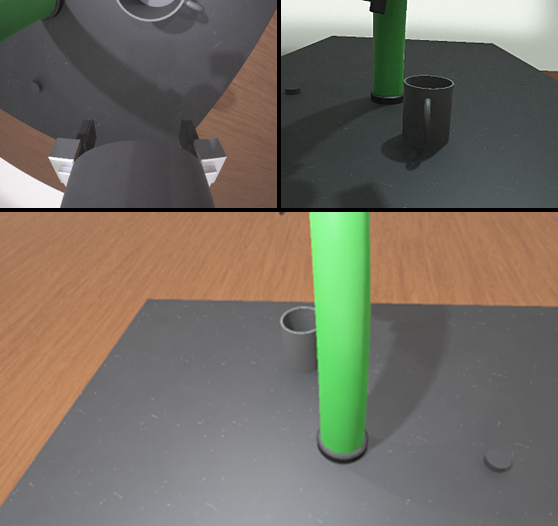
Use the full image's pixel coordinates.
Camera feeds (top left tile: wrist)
Distance of the point at (44, 62) from camera < 0.2 m? Write 1 for yes and 0 for no.
0
Distance of the point at (196, 59) from camera < 0.1 m? Write 1 for yes and 0 for no.
0
Distance of the point at (254, 111) from camera < 3 m? Write 1 for yes and 0 for no.
1
Distance of the point at (222, 121) from camera < 2.2 m? Write 1 for yes and 0 for no.
1
